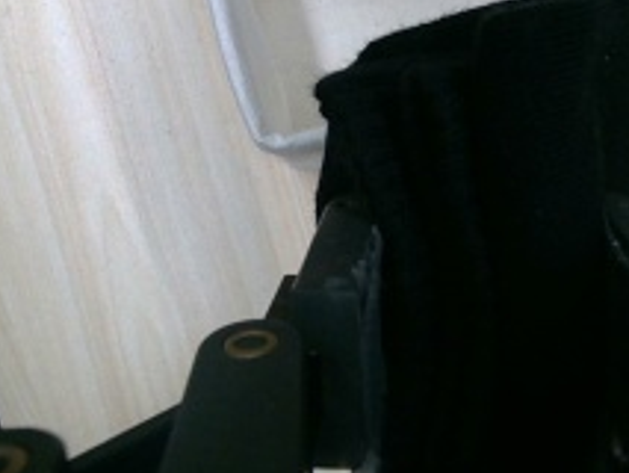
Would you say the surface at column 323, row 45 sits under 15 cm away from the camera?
no

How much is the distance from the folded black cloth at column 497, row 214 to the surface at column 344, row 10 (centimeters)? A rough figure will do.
21

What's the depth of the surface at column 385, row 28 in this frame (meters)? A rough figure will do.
0.27

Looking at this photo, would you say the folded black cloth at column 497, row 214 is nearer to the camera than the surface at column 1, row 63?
yes

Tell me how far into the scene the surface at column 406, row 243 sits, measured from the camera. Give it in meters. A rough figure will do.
0.09

